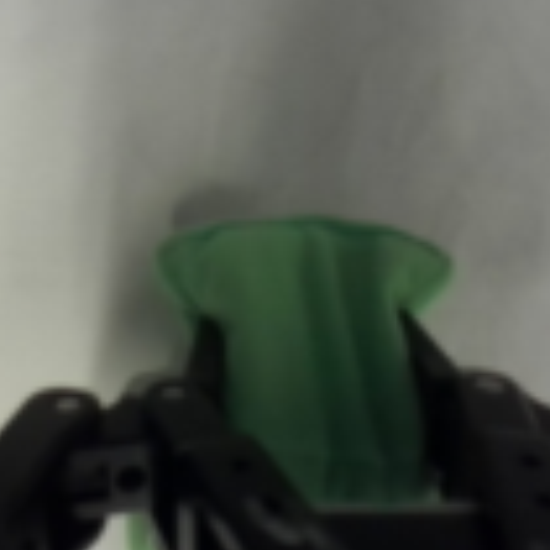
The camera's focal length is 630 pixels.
How far does the camera sit from the spot at (159,474)? 113 mm.
How far does the camera sit from the spot at (23,149)? 173 mm.
How far does the camera sit from the spot at (463,358)? 197 mm.
